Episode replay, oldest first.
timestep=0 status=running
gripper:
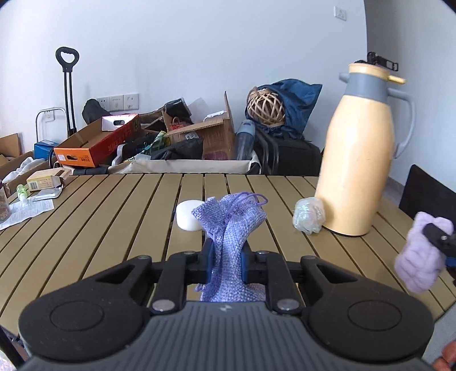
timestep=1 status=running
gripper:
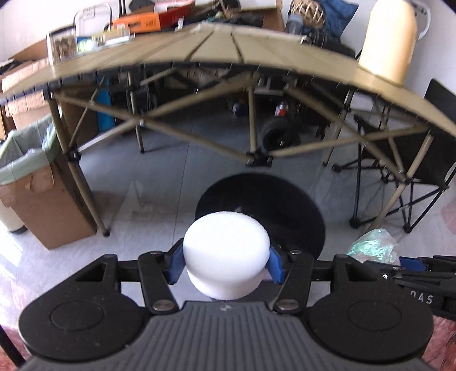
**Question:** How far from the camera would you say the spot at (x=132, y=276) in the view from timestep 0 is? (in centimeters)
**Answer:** 7.5 cm from the camera.

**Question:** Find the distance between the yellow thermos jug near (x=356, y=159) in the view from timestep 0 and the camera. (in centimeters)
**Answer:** Around 30.8 cm.

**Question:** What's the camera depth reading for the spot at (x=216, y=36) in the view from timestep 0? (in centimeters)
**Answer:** 91.2 cm.

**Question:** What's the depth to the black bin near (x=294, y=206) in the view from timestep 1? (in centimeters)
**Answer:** About 41.7 cm from the camera.

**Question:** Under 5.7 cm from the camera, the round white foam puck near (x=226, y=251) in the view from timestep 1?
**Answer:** Nope.

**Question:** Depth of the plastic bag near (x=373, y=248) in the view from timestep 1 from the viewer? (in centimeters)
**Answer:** Somewhere near 16.9 cm.

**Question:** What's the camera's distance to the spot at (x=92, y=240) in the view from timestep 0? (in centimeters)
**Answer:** It's roughly 31.3 cm from the lens.

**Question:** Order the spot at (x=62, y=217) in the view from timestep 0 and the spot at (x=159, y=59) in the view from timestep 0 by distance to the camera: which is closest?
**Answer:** The closer one is the spot at (x=62, y=217) in the view from timestep 0.

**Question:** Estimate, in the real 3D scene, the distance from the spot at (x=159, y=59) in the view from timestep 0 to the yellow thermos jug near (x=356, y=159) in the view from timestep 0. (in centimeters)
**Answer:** Looks like 106.5 cm.

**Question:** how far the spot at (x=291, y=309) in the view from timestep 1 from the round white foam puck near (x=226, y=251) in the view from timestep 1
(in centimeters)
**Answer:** ~6.5 cm

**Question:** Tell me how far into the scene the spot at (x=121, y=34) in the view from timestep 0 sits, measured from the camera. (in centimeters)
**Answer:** 82.9 cm, roughly.

